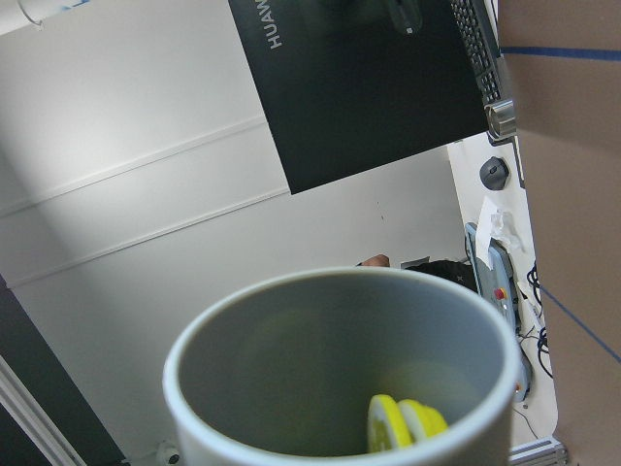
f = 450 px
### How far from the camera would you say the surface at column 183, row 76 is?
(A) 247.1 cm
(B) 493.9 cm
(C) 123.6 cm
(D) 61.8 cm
(A)

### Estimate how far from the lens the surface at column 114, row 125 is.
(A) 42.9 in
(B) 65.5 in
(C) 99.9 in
(C)

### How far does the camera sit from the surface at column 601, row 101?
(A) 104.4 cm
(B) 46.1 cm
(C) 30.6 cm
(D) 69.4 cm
(B)

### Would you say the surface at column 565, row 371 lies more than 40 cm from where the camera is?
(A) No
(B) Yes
(B)

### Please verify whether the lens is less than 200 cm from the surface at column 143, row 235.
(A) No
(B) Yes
(A)

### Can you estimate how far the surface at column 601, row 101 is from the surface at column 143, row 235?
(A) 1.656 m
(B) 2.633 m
(B)

